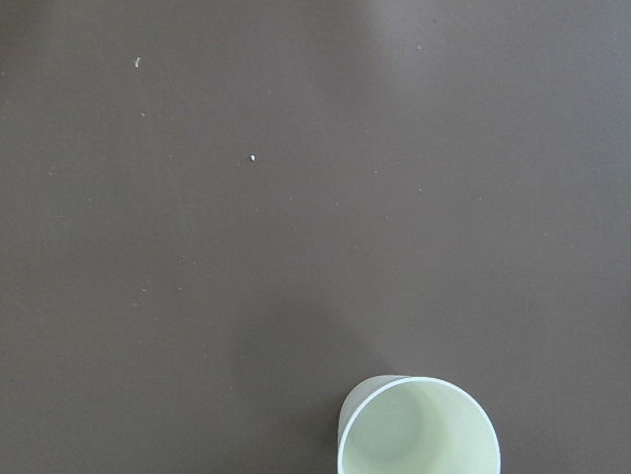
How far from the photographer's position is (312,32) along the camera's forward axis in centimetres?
34.5

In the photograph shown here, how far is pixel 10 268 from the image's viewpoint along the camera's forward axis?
310 millimetres

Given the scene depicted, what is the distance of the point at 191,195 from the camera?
1.064 ft

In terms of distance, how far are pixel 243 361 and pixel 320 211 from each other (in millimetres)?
108

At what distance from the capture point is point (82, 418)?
0.991ft

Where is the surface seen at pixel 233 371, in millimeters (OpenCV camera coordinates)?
(-51, 84, 312)

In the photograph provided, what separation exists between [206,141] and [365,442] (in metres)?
0.216

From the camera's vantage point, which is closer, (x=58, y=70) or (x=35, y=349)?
(x=35, y=349)

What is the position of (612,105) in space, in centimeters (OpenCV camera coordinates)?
(20.9, -9.3, 35.4)

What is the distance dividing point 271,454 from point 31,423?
14.5 centimetres

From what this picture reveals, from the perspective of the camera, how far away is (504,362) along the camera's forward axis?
32.5 cm

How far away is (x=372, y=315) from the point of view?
0.323m

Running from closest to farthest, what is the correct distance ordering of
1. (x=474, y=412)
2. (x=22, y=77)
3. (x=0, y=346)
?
(x=474, y=412) < (x=0, y=346) < (x=22, y=77)

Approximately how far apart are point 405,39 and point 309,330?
0.688ft

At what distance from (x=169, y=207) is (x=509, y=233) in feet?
0.737

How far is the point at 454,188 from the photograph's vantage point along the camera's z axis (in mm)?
338

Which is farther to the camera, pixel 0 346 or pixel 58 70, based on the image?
pixel 58 70

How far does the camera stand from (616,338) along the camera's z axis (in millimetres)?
332

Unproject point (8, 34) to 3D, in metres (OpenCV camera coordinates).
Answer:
(-0.203, -0.134, 0.330)

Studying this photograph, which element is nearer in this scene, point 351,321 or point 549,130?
point 351,321

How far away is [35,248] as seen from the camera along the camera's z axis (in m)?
0.313

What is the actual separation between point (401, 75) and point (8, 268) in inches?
11.19

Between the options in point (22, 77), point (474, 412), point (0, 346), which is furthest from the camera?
point (22, 77)
